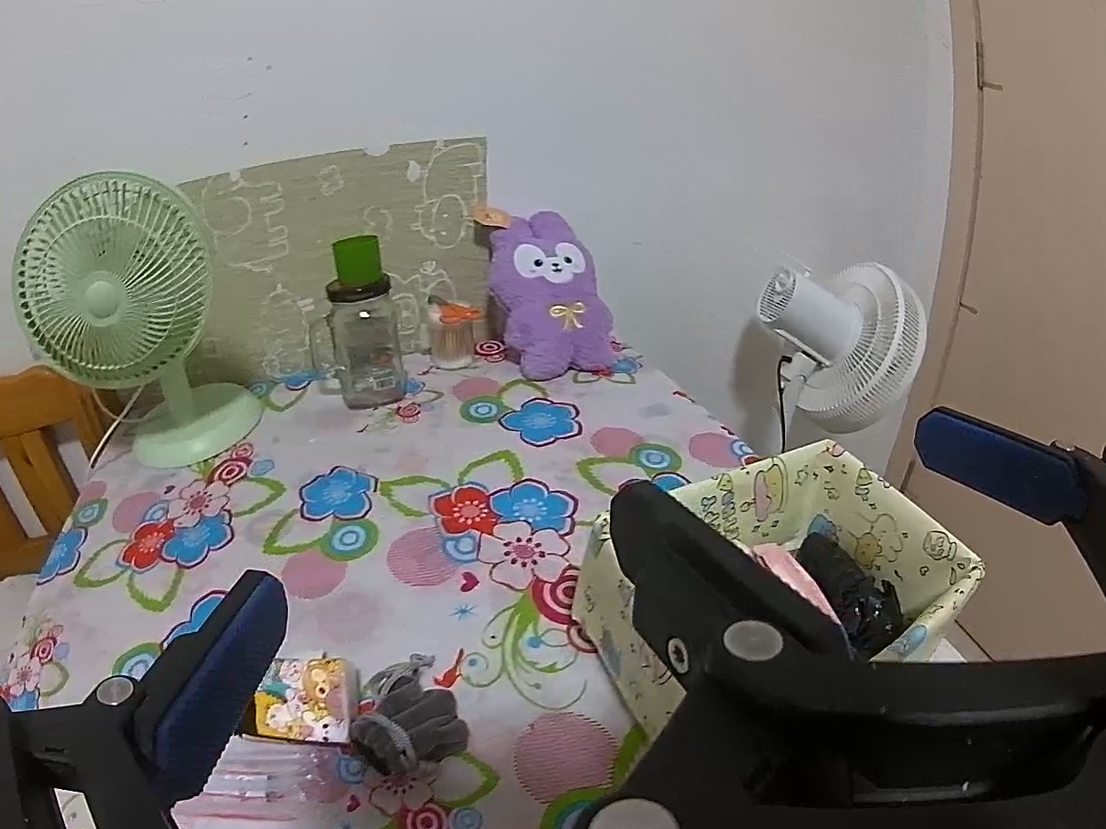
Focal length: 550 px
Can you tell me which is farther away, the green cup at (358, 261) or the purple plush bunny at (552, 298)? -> The purple plush bunny is farther.
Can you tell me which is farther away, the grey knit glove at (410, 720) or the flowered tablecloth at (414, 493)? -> The flowered tablecloth is farther.
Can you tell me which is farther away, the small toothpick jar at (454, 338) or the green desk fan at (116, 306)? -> The small toothpick jar is farther.
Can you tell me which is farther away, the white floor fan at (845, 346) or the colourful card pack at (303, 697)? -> The white floor fan is farther.
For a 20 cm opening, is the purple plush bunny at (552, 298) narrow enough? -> Yes
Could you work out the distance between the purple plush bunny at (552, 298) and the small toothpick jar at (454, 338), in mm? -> About 131 mm.
